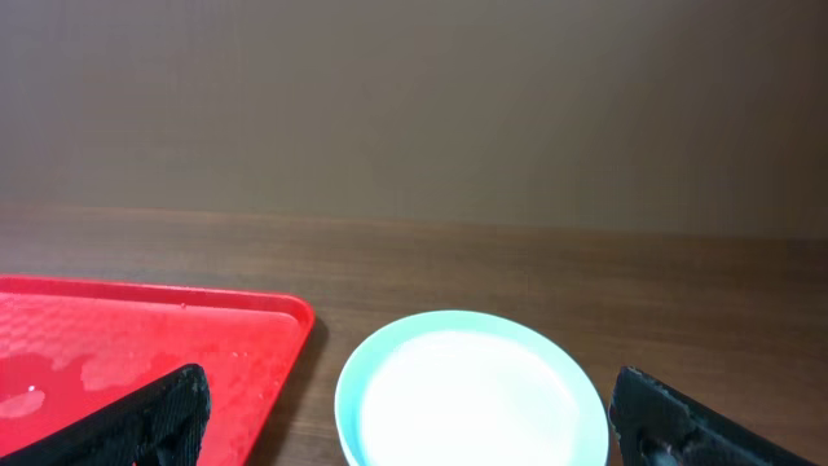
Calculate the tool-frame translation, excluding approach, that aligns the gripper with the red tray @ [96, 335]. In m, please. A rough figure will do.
Move the gripper 0.29 metres left and 0.18 metres down.
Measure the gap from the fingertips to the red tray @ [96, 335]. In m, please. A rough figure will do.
0.41 metres from the fingertips.
